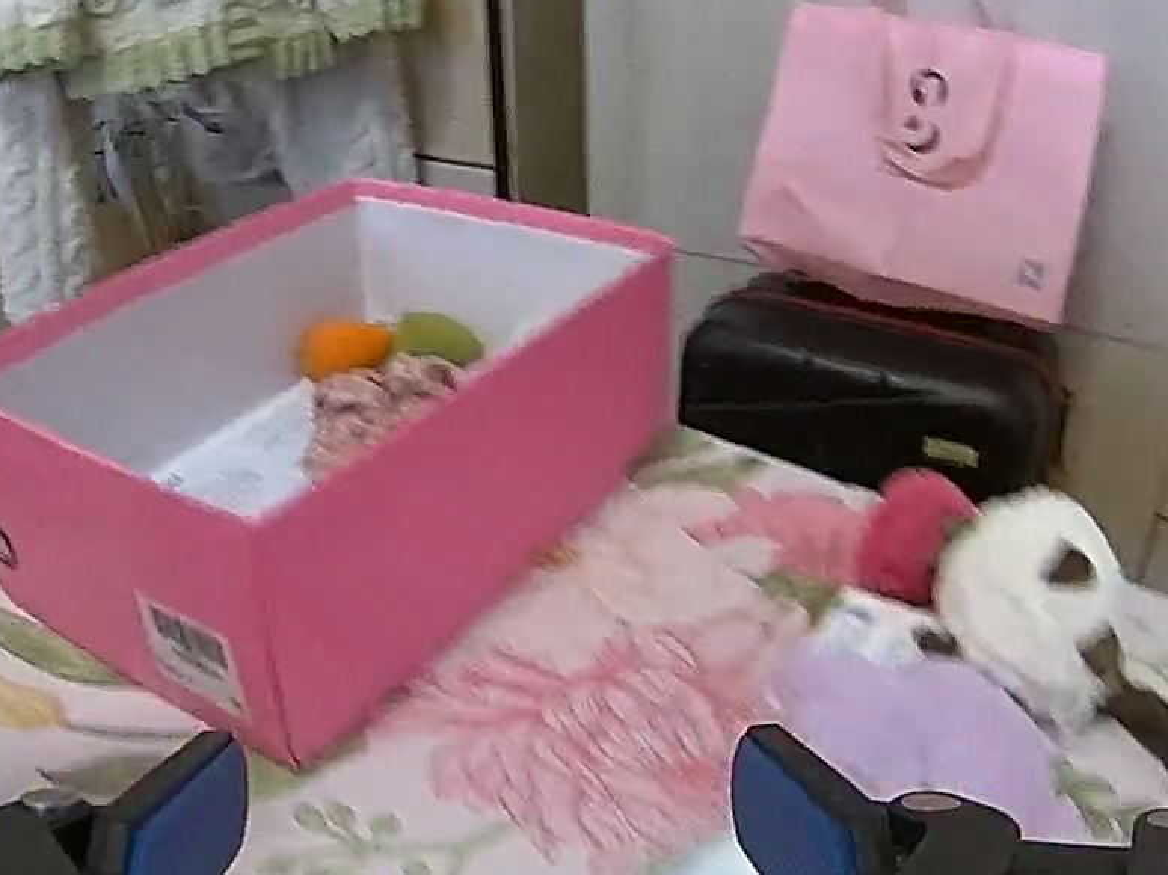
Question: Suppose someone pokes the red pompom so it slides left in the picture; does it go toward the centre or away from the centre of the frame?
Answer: toward the centre

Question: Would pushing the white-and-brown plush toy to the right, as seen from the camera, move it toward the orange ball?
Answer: no

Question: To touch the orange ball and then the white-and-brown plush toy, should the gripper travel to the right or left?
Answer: right

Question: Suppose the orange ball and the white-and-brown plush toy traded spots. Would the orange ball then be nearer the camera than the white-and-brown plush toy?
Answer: yes

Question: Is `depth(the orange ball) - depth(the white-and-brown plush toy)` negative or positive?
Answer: positive

